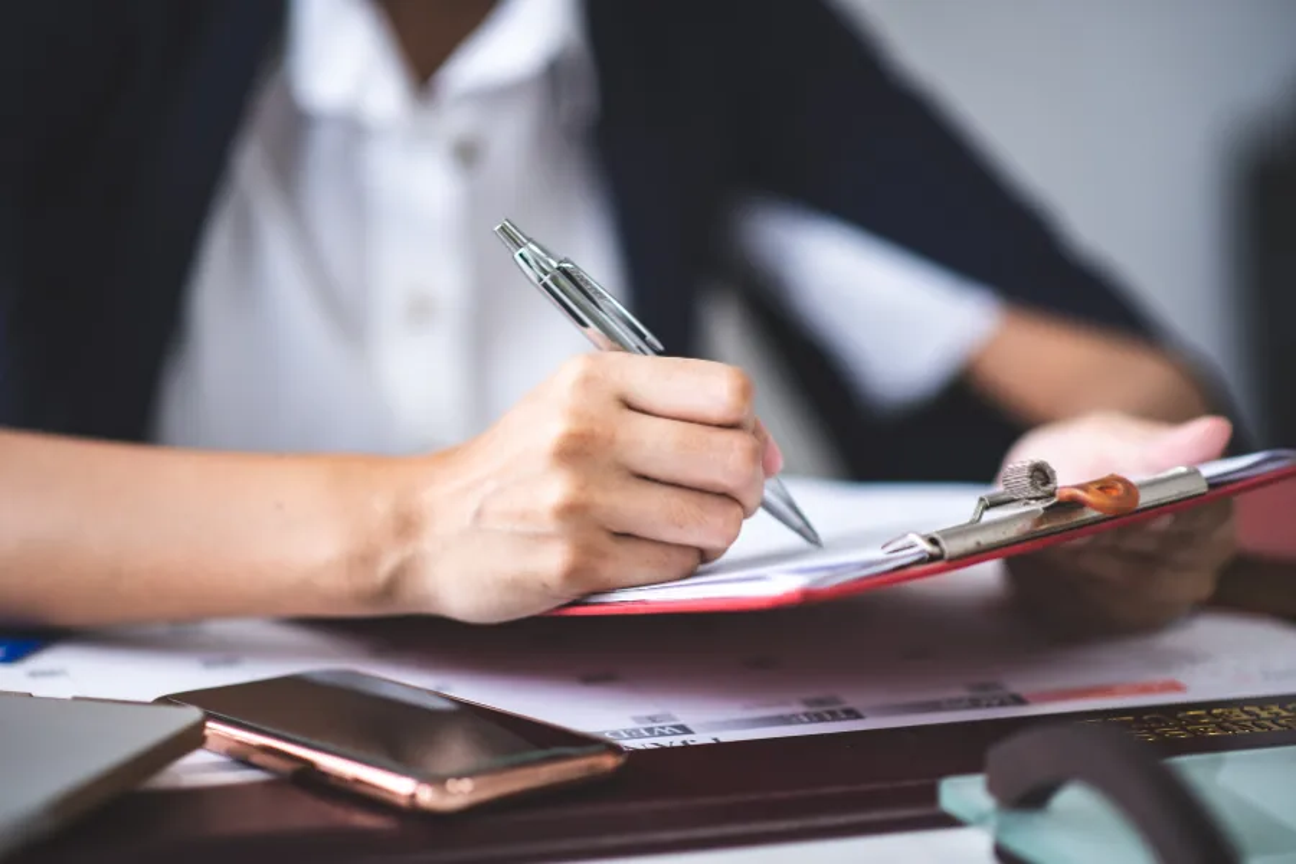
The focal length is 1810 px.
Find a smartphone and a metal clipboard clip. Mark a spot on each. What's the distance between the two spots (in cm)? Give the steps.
Smartphone: at (395, 739), depth: about 45.9 cm
Metal clipboard clip: at (1047, 509), depth: about 52.2 cm
Difference across the image: about 18.8 cm
Depth difference = 52.2 - 45.9 = 6.3 cm
Distance = sqrt(difference across the image^2 + depth difference^2) = sqrt(18.8^2 + 6.3^2) = 19.8 cm
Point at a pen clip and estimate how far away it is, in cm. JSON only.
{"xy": [611, 308], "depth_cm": 57.6}
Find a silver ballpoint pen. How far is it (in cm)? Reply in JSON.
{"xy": [619, 337], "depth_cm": 57.6}
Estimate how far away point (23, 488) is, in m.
0.61
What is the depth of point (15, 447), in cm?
62.0
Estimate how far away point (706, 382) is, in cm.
54.1
